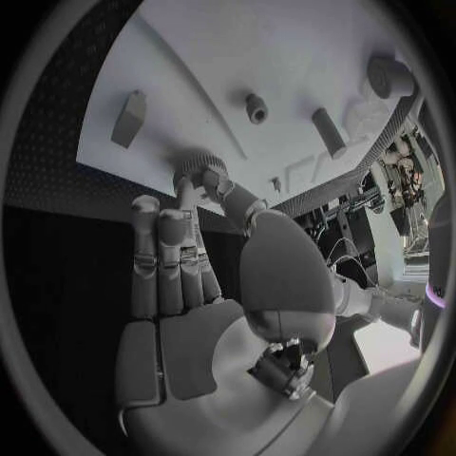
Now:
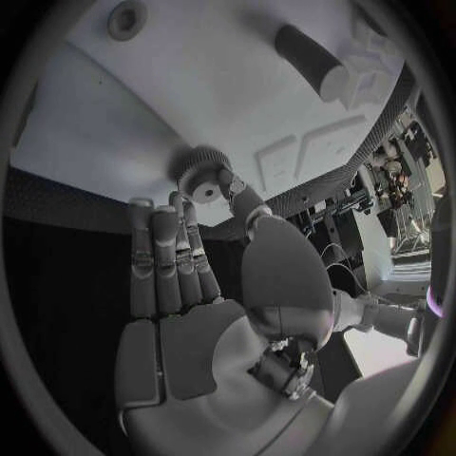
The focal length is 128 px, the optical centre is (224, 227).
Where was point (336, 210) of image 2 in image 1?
[349, 207]
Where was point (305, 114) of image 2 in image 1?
[322, 142]
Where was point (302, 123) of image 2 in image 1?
[320, 148]
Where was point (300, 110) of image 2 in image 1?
[319, 141]
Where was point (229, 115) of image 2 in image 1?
[277, 149]
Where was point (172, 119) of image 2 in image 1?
[247, 151]
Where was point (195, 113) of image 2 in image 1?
[260, 149]
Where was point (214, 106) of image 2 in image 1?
[271, 145]
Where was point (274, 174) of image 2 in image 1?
[296, 180]
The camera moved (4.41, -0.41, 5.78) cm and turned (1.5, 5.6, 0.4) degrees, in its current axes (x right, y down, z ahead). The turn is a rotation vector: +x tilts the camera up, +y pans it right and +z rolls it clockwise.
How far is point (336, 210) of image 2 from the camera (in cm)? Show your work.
In image 1: (349, 207)
Lens distortion: too large to triangulate
Depth ≈ 83.6 cm
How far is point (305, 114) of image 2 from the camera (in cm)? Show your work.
In image 1: (322, 142)
Lens distortion: too large to triangulate
Depth ≈ 9.2 cm
